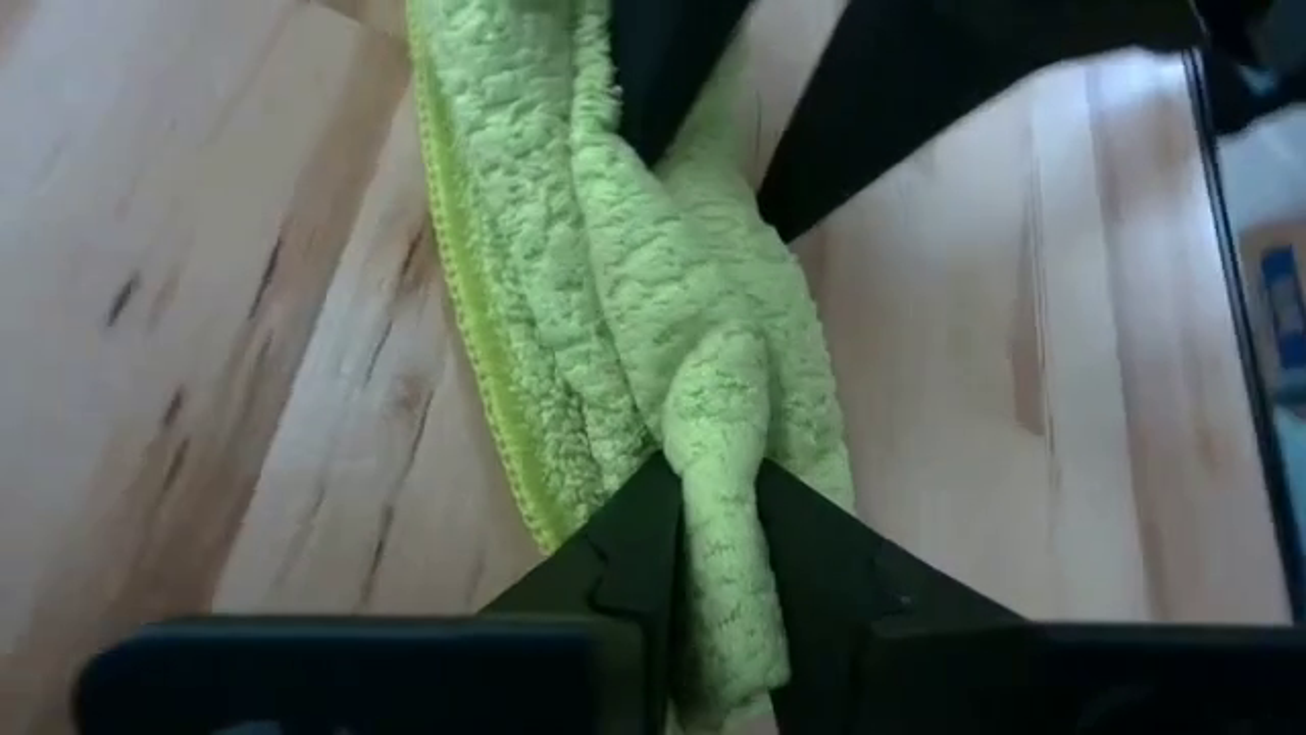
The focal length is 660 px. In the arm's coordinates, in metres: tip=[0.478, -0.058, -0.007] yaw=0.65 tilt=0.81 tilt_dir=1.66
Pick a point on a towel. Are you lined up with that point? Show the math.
Towel: at (719, 417)
Where the gripper would land, going straight down: (697, 493)
Error right in the picture ≈ -0.012 m (measured in the arm's xy plane; from this camera angle, the point appears right of the landing spot)
Error up in the picture ≈ 0.007 m
Picture right, in the arm's axes = (cos(yaw), sin(yaw)) = (cos(0.65), sin(0.65)) = (0.796, 0.605)
Picture up, in the arm's axes = (-sin(yaw), cos(yaw)) = (-0.605, 0.796)
Move = error right × picture right + error up × picture up = -0.012 × (0.796, 0.605) + 0.007 × (-0.605, 0.796) = (-0.014, -0.002) m
New position = tip + move = (0.478, -0.058) + (-0.014, -0.002) = (0.464, -0.060) m
Length of the move = √((-0.014)² + (-0.002)²) = 0.014 m
Lined up (within 0.02 m)? 0.014 < 0.02, so yes
